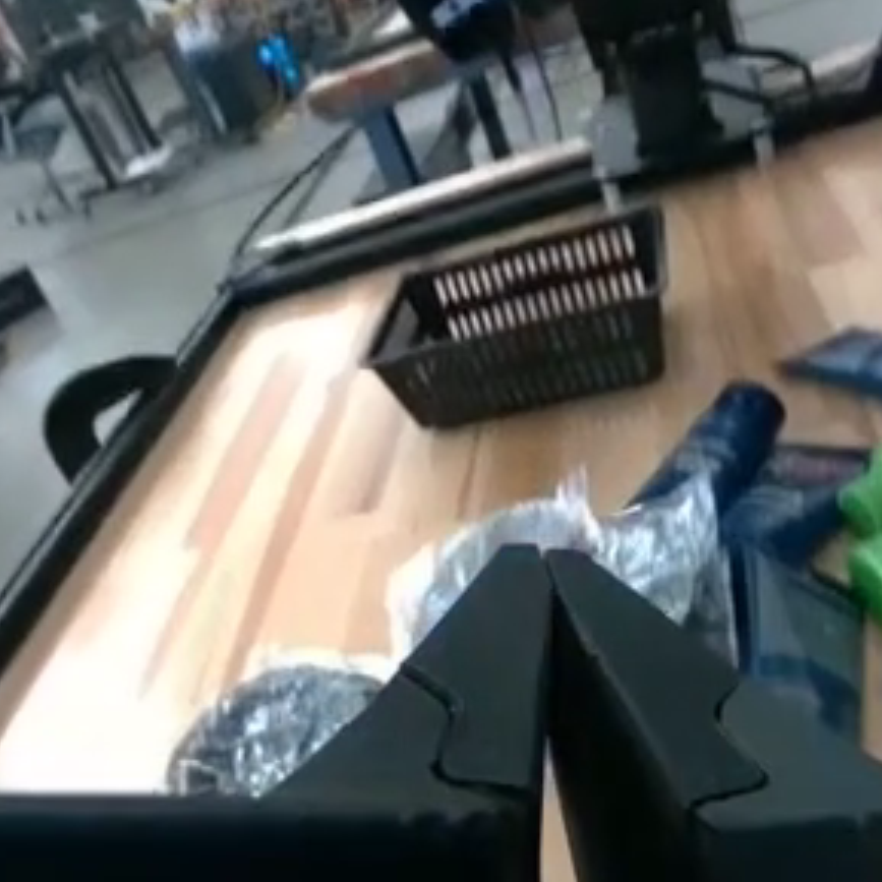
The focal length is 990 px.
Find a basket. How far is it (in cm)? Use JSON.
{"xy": [517, 328], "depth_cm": 46.5}
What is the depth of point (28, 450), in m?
3.324
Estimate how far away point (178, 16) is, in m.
5.095
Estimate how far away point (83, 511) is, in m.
0.568
